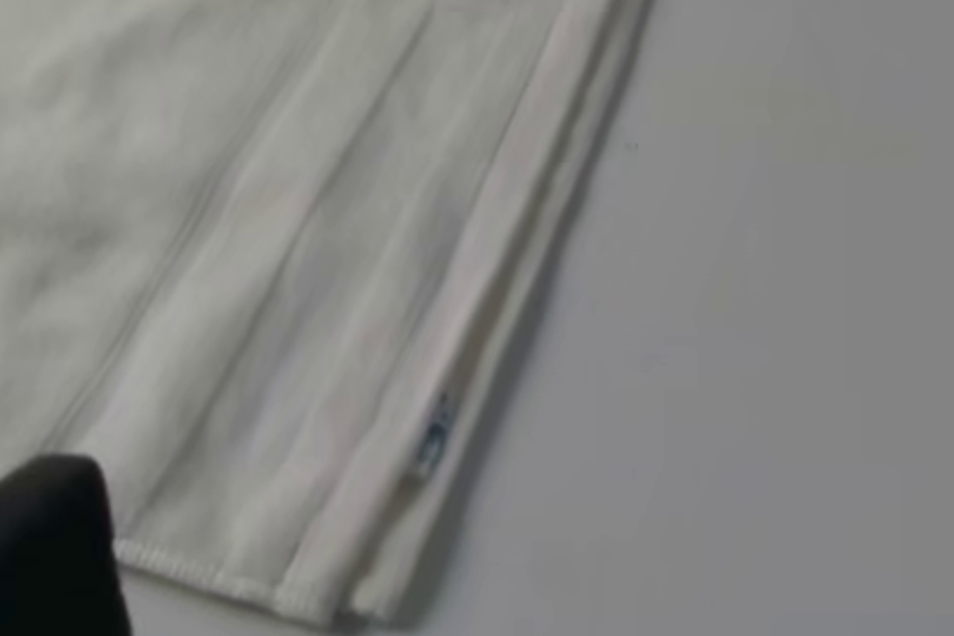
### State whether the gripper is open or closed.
Can't tell; only one dark tip shows

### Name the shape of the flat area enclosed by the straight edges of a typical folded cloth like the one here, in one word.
Rectangle

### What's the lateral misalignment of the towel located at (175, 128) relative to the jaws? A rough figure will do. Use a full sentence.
Lining my fingers up with the towel located at (175, 128) takes a sideways move of 158 mm left.

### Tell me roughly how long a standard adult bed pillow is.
About 65 to 75 cm

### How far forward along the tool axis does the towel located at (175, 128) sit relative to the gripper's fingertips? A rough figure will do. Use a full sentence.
The along-axis distance from the fingertips to the towel located at (175, 128) works out to 365 mm.

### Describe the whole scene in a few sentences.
A pale, off-white folded cloth with long creases lies on a plain grey surface, with a small dark-marked tag showing near its right edge. A black object, likely part of the gripper, pokes in at the lower left corner. The picture is rather blurry, and the right side of the surface is mostly bare.

